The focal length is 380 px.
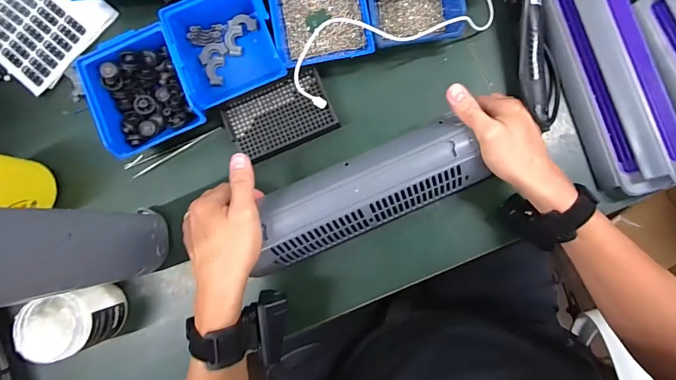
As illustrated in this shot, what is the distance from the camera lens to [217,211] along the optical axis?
39.5 cm

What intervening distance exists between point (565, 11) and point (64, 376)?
79.2 centimetres

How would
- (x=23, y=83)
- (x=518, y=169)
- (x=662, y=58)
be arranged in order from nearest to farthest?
(x=518, y=169) → (x=662, y=58) → (x=23, y=83)

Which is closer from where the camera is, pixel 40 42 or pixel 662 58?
pixel 662 58

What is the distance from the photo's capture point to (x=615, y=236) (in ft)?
1.169

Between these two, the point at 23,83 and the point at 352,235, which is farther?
the point at 23,83

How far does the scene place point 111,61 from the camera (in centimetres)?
49.2

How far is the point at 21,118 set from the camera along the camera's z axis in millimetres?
565

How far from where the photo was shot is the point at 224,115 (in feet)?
1.643

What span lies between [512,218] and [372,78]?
9.71 inches

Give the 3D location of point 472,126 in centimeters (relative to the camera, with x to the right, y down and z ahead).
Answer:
(13.8, -6.6, 37.6)

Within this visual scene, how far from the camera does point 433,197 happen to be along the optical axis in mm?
430

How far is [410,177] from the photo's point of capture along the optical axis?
15.66 inches

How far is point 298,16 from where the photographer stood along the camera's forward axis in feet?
1.620

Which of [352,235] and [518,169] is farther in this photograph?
[352,235]

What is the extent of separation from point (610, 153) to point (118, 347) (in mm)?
667

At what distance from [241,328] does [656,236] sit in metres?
1.297

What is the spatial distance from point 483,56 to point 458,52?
0.034 m

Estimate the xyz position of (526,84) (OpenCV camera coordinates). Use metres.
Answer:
(0.235, -0.132, 0.451)

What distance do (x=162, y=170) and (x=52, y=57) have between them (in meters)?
0.225

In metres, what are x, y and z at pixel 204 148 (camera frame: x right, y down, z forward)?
(-0.191, -0.062, 0.565)

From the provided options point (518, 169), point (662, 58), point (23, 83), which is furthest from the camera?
point (23, 83)

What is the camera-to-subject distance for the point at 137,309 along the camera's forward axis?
1.737ft
